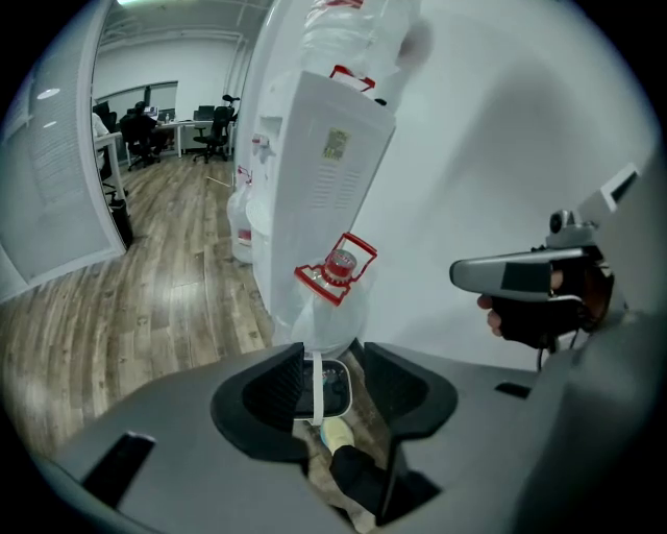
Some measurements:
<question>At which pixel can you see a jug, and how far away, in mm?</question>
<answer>x=336, y=274, 341 millimeters</answer>
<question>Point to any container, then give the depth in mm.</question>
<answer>x=336, y=389, 457 millimeters</answer>
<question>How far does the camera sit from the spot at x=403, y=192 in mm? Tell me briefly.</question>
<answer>About 369 millimeters from the camera.</answer>
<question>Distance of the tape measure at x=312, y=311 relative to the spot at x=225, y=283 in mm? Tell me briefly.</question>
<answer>I can't answer that: there isn't a tape measure in the photo.</answer>
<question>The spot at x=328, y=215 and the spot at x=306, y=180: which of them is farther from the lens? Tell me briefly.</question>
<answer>It's the spot at x=328, y=215.</answer>
